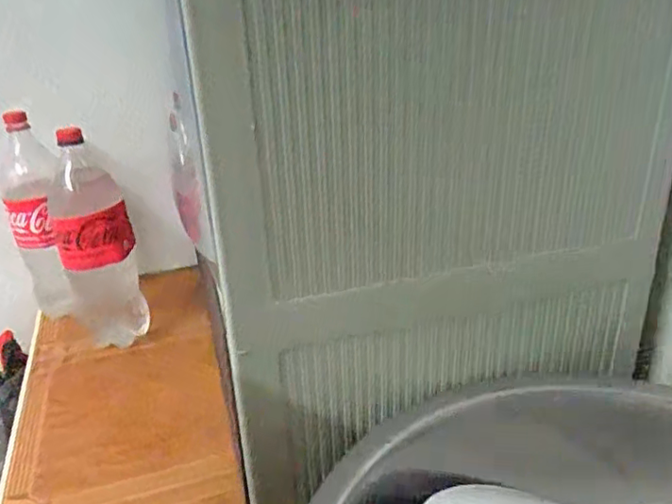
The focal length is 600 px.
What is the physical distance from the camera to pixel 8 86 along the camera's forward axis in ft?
2.73

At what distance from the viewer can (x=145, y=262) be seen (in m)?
1.00

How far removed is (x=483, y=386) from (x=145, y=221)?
0.68 meters

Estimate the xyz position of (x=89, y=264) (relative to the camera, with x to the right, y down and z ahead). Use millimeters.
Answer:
(-318, 16, 768)

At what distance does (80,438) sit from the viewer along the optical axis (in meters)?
0.68

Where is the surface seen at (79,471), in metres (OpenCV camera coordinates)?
(-0.271, 0.232, 0.630)

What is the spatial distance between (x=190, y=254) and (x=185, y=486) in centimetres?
44.0

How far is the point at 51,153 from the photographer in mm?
824

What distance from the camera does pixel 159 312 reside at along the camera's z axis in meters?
1.01

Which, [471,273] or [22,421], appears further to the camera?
[22,421]

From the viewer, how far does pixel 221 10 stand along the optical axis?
0.36 meters

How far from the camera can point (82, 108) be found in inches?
38.15

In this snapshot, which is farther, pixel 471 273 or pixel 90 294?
pixel 90 294

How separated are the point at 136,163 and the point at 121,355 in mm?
305

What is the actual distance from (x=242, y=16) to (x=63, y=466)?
52.5 cm

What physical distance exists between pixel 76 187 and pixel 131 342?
0.752ft

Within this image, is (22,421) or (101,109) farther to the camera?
(101,109)

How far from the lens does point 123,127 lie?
0.92m

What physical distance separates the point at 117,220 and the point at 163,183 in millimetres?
161

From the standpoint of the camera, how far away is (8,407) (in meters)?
0.85

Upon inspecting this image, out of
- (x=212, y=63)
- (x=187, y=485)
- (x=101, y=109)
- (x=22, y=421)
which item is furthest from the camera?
(x=101, y=109)

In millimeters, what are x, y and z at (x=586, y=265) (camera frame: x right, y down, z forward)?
(190, 10, 452)

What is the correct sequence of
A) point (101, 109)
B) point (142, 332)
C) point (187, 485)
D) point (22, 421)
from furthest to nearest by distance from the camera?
1. point (101, 109)
2. point (142, 332)
3. point (22, 421)
4. point (187, 485)
